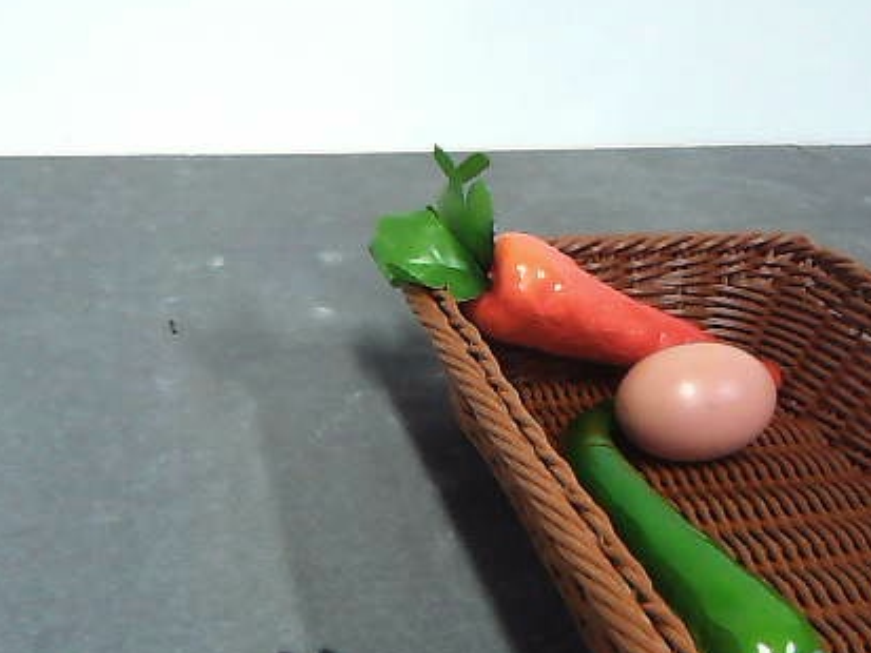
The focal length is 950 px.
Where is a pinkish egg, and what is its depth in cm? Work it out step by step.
Location: (694, 399)
Edge pixels: (614, 409), (776, 395)
Size in the image = √((776 - 614)² + (409 - 395)²) = 163 px
Actual size ≈ 5.7 cm
Depth = focal length · actual size / size in the image = 950 · 5.7 / 163 = 33.2 cm
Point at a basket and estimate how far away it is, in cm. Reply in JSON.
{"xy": [608, 574], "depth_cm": 22.8}
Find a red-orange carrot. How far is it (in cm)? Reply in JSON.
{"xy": [578, 310], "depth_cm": 37.5}
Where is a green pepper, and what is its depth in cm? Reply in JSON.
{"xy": [694, 569], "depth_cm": 26.5}
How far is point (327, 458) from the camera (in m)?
0.386
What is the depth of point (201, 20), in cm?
69.5
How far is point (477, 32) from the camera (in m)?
0.732
